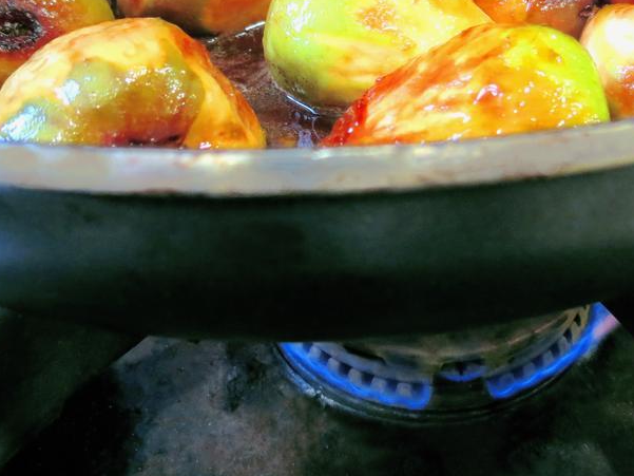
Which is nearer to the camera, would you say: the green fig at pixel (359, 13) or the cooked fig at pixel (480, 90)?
The cooked fig, it seems.

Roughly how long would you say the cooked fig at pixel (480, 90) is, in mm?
About 48mm.

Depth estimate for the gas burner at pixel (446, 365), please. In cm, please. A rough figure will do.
27cm, roughly.

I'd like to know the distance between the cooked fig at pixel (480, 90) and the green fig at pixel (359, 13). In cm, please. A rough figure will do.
The distance is about 5cm.

